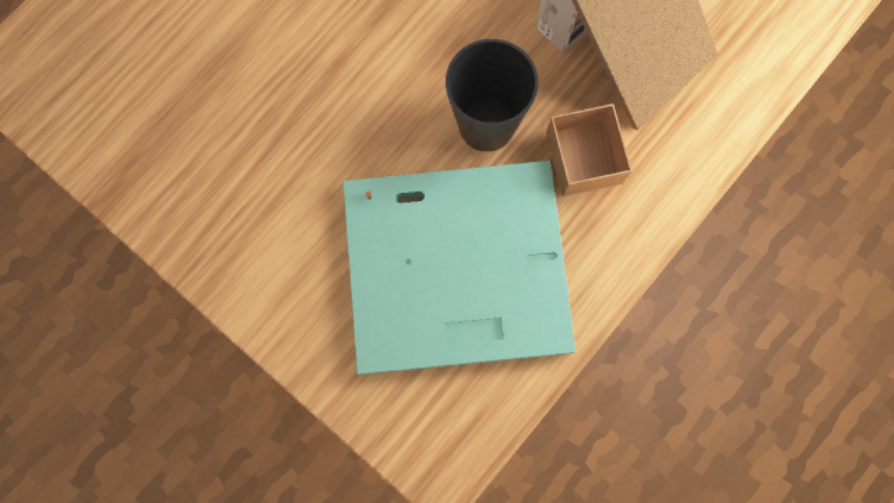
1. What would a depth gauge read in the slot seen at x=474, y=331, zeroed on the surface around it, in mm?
4mm
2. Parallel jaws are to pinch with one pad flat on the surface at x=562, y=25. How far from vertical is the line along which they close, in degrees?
90 deg
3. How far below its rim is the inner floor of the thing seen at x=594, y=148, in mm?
41mm
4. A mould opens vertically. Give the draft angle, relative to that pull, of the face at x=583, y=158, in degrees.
90 deg
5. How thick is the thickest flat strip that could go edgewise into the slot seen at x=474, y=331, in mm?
21mm
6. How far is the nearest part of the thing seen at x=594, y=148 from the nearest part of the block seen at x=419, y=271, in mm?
7mm
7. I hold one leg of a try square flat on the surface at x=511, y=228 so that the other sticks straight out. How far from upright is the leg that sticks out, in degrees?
0 deg
